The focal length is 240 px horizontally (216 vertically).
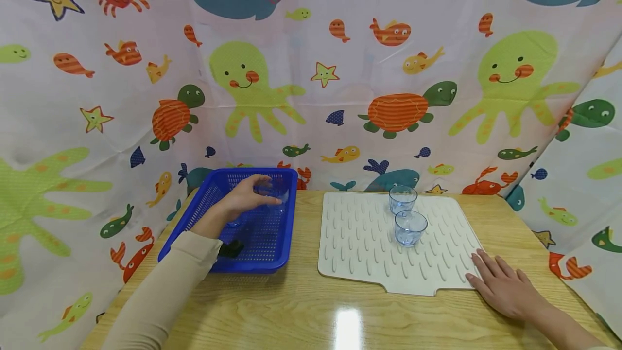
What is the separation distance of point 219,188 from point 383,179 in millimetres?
507

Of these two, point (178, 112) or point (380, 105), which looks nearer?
point (380, 105)

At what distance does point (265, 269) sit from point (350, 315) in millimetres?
198

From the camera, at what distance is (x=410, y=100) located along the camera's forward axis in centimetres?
55.6

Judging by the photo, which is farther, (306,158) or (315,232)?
(306,158)

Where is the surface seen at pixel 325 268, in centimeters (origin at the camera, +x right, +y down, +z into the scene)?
(3.8, 24.4, 55.3)

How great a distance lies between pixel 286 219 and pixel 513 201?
2.157ft

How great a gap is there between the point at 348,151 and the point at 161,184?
51.3cm

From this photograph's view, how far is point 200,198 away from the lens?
621 millimetres

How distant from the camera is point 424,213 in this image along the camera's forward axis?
2.194 feet

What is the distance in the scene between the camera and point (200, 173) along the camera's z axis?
2.522 feet

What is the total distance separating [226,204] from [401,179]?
529 mm

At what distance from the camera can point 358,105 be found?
1.928 feet

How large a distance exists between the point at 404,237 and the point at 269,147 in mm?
450

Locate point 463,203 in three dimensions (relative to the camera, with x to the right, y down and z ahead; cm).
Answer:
(46.8, 9.6, 71.6)

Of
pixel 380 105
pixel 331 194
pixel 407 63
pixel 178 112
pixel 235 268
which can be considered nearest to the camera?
pixel 235 268

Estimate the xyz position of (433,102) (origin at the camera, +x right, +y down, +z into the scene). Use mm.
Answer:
(296, -191, 562)

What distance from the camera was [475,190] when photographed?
2.374ft

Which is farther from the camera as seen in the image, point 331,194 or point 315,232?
point 331,194

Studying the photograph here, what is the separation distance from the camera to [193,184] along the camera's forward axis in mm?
788

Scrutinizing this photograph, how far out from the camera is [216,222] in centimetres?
42.3

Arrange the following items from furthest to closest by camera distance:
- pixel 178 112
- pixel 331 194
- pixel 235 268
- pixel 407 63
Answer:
1. pixel 331 194
2. pixel 178 112
3. pixel 407 63
4. pixel 235 268

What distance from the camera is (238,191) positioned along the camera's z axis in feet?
1.549
